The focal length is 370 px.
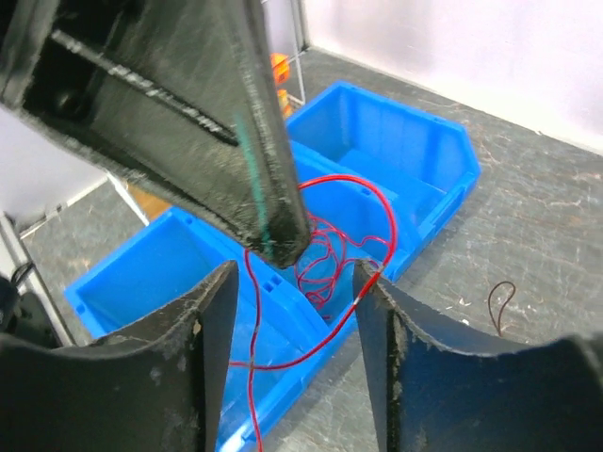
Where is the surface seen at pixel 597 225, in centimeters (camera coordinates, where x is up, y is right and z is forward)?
(0.1, 38.0, 46.4)

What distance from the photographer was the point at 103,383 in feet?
0.10

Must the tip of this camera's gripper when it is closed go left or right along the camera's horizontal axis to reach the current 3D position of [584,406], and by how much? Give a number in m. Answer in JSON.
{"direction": "right", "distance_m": 0.027}

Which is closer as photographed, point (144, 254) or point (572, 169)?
point (144, 254)

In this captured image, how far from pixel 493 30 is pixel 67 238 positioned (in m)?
0.75

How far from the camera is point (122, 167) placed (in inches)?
3.76

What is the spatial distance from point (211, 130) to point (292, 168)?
2.3 centimetres

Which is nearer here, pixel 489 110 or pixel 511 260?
pixel 511 260

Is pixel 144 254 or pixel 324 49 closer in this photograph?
pixel 144 254

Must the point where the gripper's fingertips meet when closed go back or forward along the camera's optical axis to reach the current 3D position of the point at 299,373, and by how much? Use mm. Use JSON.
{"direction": "forward", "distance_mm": 206}

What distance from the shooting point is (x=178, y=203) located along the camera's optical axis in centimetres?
10.0

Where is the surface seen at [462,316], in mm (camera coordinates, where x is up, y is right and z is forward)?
(-104, 186, 420)

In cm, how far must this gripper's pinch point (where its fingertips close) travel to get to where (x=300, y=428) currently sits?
29.4

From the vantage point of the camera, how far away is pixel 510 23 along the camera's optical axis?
0.54 meters

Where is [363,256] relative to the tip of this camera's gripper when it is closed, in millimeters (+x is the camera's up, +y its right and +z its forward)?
(-21, 85, 332)

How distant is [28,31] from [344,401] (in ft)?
0.35

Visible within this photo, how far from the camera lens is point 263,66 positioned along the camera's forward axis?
93 millimetres

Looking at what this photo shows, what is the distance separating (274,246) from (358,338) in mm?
37

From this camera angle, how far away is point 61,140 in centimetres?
9.2

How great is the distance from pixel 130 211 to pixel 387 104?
43.8 cm

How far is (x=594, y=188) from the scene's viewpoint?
49.8cm

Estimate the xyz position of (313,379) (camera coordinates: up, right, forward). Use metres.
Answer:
(-0.167, 0.015, 0.403)

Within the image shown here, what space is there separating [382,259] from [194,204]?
0.39 meters

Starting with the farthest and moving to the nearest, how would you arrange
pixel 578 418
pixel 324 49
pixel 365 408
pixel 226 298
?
1. pixel 324 49
2. pixel 226 298
3. pixel 365 408
4. pixel 578 418

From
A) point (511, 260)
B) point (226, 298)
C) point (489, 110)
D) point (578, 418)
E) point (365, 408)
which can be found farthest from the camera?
point (489, 110)

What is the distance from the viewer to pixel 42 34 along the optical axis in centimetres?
8.3

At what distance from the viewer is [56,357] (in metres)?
0.03
